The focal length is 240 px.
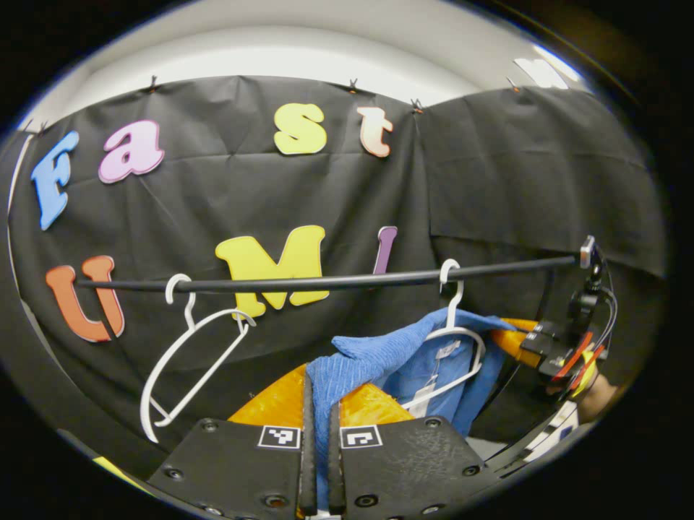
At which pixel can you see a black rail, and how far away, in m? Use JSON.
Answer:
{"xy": [330, 281], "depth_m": 0.249}

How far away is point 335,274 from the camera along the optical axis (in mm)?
804

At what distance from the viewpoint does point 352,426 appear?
74 mm

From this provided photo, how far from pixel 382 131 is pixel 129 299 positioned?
1.098m

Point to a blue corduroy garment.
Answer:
[399, 354]

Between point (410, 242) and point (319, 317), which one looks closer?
point (319, 317)

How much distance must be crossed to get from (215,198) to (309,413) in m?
0.633

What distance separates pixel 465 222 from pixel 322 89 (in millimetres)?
805

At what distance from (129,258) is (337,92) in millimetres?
945

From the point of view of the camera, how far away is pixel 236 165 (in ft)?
1.794

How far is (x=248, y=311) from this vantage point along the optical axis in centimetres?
62.4

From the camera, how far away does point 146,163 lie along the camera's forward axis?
0.389m

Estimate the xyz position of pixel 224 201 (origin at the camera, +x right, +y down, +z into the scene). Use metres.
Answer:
(-0.334, -0.186, 0.555)

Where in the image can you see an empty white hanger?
[186,360]

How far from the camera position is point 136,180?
1.262ft

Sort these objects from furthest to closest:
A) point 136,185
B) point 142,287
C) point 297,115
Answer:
point 297,115 → point 136,185 → point 142,287

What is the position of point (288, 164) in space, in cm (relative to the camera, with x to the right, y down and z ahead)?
(-17.0, -33.4, 63.4)

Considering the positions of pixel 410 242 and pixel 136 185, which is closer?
pixel 136 185

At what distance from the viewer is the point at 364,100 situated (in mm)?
715

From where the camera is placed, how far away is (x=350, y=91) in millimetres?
674
